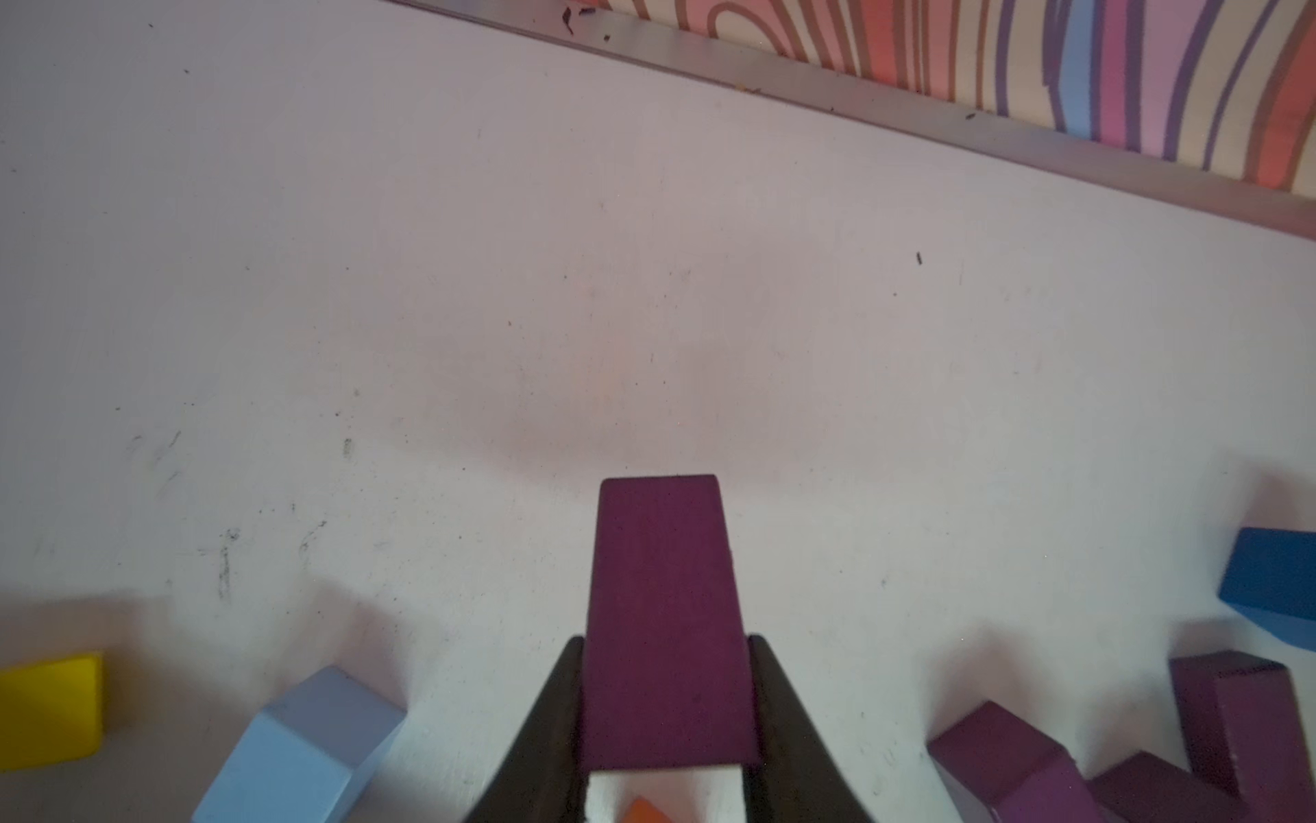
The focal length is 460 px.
* **point-to-point distance the long purple brick located at (665, 678)–the blue cube located at (303, 761):** 0.111 m
* **the long purple brick located at (665, 678) depth estimate:** 0.078 m
* **the long purple brick located at (665, 678) span across:** 0.029 m
* **sensor-to-blue cube located at (303, 761) distance:** 0.119 m
* **the long purple brick located at (665, 678) real-world length:** 0.054 m
